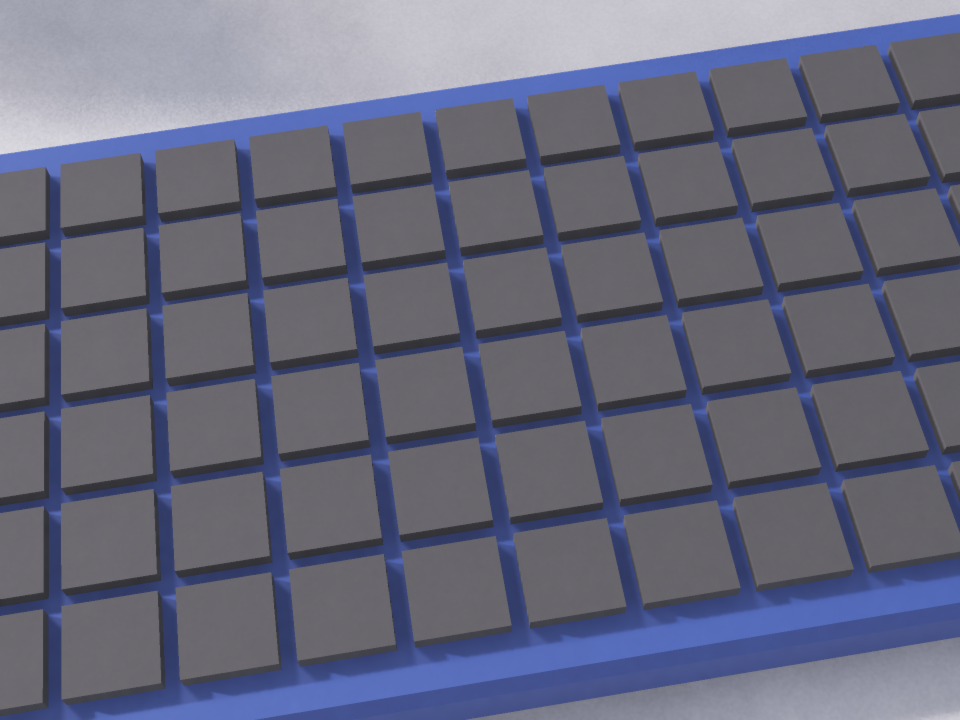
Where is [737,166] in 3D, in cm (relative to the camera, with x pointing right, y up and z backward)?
(5.1, 3.8, -27.7)

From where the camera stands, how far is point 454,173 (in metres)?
0.278

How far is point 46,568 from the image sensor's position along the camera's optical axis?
238mm

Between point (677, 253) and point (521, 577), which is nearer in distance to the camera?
point (521, 577)

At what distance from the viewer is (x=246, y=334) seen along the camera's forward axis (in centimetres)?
25.9

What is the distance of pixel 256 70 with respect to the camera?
31.5 centimetres

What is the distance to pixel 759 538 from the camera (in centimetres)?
23.4

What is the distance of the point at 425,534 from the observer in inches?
9.38

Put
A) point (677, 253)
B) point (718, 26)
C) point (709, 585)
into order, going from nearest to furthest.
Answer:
1. point (709, 585)
2. point (677, 253)
3. point (718, 26)

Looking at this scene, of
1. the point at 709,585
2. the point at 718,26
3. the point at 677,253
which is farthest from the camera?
the point at 718,26

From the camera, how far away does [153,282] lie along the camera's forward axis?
0.269 metres

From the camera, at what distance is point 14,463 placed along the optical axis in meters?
0.247

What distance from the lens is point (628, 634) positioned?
229mm

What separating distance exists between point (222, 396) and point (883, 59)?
0.152 m

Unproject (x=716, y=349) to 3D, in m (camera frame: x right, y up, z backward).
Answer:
(0.043, 0.002, -0.253)

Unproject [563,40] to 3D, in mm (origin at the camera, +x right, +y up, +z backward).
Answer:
(19, 72, -316)

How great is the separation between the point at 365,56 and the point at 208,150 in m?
0.052

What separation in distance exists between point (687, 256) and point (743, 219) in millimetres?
16

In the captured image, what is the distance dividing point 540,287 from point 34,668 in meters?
0.110

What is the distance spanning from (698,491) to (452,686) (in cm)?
5.4

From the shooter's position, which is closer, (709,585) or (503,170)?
(709,585)

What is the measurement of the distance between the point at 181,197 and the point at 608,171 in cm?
8.4
